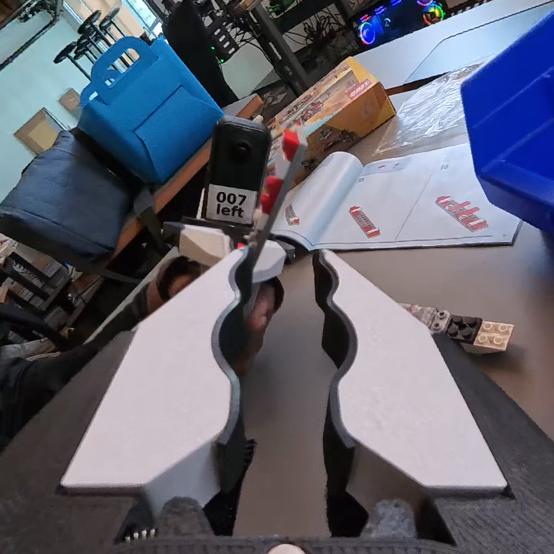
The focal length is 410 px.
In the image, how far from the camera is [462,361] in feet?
0.285

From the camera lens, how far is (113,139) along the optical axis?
1.172 m

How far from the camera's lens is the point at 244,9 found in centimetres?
256.8

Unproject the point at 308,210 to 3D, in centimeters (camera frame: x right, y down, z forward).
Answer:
(3.4, -6.9, 43.4)

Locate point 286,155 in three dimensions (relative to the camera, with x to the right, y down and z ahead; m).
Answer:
(0.004, -0.043, 0.149)

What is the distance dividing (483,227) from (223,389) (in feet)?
0.875

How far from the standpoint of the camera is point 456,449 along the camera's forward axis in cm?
6.8

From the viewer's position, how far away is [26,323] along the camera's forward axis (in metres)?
1.467

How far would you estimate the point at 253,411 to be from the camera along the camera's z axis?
1.035ft

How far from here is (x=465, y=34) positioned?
0.535 meters

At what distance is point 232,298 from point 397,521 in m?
0.063

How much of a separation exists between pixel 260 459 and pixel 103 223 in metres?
0.984

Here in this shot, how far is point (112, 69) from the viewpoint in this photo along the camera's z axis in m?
1.164

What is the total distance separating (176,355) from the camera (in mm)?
88

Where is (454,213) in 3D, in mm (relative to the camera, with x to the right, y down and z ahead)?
(139, -49, 318)
